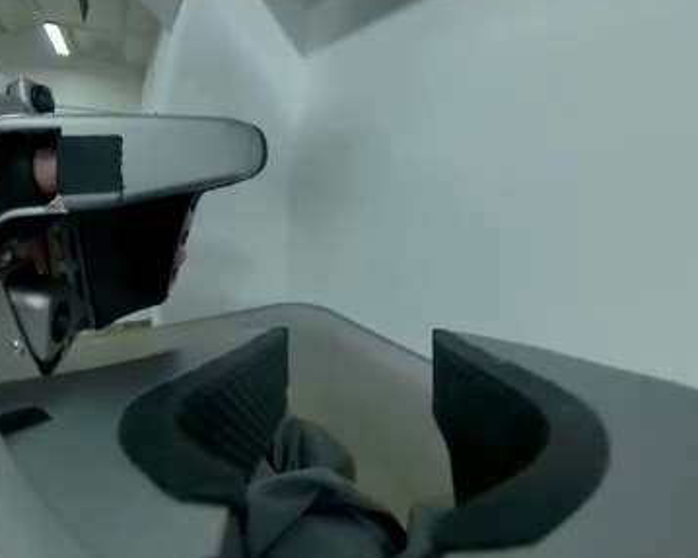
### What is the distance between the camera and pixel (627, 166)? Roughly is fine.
About 0.13 m

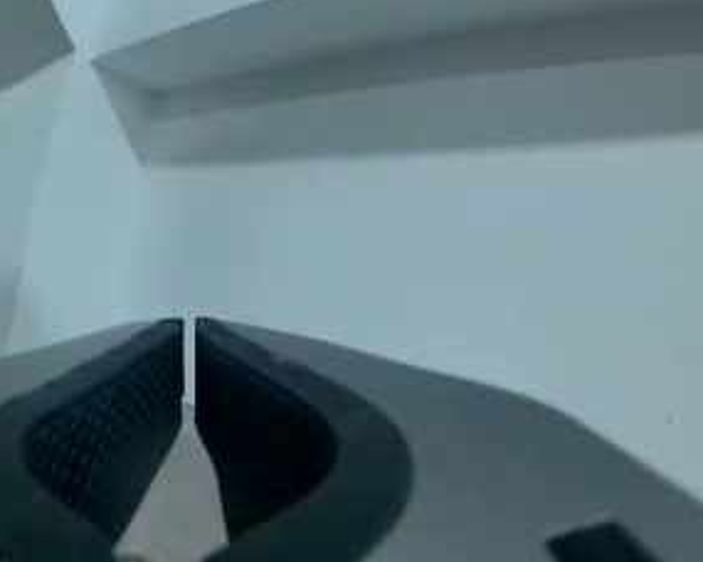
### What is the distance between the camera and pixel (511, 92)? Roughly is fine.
About 0.41 m

